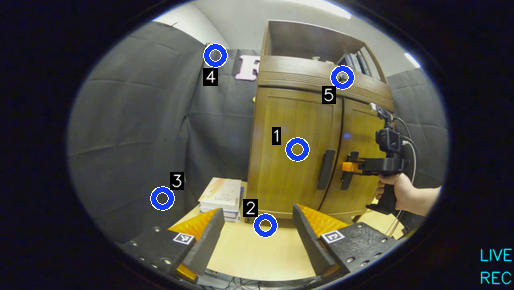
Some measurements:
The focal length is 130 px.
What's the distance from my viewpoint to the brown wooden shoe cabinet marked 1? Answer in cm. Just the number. 40.1
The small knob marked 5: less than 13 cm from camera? no
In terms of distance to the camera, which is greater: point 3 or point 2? point 3
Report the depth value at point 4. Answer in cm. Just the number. 86.8
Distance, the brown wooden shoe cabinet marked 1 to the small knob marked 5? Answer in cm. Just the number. 33.9
